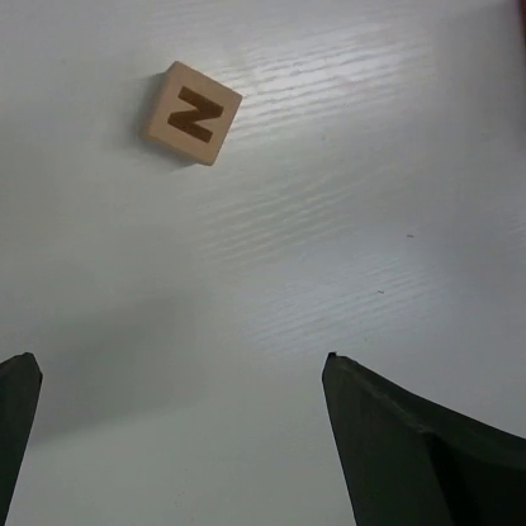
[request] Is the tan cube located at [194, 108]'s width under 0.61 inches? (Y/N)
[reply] N
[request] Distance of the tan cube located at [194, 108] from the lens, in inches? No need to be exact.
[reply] Estimated at 8 inches.
